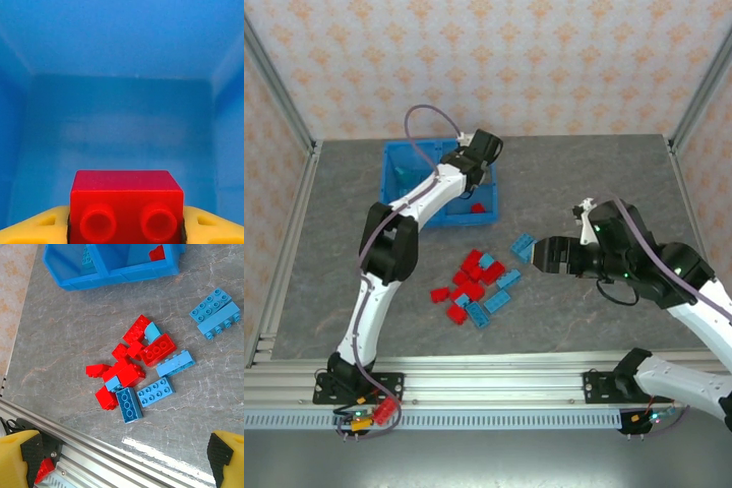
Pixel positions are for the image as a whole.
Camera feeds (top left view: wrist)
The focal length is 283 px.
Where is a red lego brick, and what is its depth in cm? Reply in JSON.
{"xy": [125, 193], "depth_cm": 7.5}
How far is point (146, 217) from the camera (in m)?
0.074
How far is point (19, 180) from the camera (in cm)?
17.6
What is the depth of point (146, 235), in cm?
7.4
